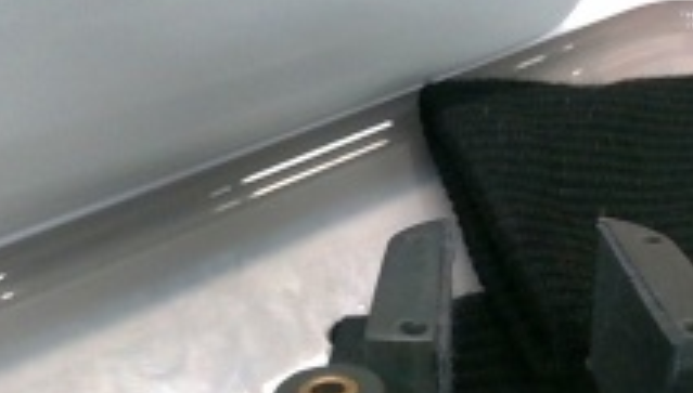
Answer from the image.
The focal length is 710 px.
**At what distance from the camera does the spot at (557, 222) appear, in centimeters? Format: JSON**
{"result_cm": 12.7}

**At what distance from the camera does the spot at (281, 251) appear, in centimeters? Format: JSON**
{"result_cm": 14.2}

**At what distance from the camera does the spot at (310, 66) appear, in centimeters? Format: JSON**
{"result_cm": 13.7}

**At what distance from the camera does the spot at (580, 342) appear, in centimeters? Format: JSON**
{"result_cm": 11.0}

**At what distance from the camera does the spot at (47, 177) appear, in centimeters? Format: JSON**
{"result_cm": 12.5}

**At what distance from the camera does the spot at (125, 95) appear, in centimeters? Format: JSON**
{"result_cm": 11.9}

